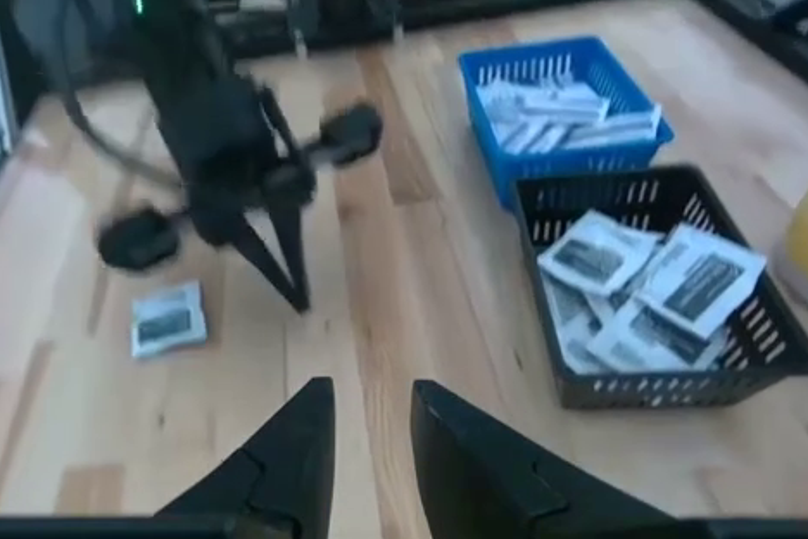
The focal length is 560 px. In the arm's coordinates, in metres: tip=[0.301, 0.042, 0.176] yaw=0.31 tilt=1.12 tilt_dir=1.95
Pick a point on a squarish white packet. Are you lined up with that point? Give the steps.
Squarish white packet: at (168, 320)
Spot straight below the gripper: below the picture
Error right in the picture ≈ -0.140 m
Error up in the picture ≈ 0.194 m
Picture right, in the arm's axes = (cos(yaw), sin(yaw)) = (cos(0.31), sin(0.31)) = (0.952, 0.305)
Picture up, in the arm's axes = (-sin(yaw), cos(yaw)) = (-0.305, 0.952)
Move = error right × picture right + error up × picture up = -0.140 × (0.952, 0.305) + 0.194 × (-0.305, 0.952) = (-0.192, 0.142) m
Goal = tip + move = (0.301, 0.042) + (-0.192, 0.142) = (0.109, 0.184) m
Length of the move = √((-0.192)² + 0.142²) = 0.239 m
Lined up (within 0.02 m)? 0.239 ≥ 0.02, so no
